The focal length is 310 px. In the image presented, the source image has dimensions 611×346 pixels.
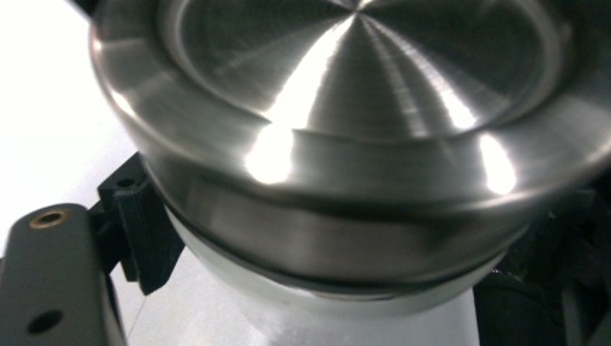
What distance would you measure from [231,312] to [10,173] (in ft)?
0.632

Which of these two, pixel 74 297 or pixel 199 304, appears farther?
pixel 199 304

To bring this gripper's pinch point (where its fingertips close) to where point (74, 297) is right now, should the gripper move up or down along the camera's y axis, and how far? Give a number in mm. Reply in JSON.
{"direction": "down", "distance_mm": 26}

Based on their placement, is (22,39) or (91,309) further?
(22,39)

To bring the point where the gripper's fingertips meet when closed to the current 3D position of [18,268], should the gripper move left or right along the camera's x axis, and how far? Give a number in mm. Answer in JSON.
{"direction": "left", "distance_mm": 58}

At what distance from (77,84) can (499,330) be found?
0.381 meters

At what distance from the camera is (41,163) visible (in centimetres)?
23.2

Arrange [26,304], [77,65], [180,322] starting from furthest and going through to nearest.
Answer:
[77,65] > [180,322] > [26,304]

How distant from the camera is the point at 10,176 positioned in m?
0.224

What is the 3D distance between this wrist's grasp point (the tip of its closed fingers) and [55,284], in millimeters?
76

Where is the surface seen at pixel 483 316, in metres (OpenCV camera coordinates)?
(0.113, 0.091, 0.197)

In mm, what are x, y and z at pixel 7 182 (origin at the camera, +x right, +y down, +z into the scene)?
(-212, 6, 221)

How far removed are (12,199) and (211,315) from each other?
0.536 feet

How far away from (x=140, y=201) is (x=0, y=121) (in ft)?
0.902

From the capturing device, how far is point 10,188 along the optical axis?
8.62 inches

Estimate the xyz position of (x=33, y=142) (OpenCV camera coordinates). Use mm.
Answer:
(-212, -24, 242)

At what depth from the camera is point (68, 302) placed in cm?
5.3

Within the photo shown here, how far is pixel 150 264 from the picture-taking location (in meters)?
0.081

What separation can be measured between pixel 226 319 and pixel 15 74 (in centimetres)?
29.4

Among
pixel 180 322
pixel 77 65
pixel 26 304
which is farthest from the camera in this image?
pixel 77 65

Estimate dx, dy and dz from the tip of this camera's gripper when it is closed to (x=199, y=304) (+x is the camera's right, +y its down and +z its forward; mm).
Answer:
(-68, 83, 79)

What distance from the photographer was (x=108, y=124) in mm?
257

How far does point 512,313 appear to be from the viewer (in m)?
0.198

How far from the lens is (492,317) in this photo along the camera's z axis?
0.196 m

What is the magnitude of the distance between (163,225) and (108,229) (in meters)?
0.013

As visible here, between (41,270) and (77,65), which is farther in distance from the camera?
(77,65)

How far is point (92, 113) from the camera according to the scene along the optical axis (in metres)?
0.263
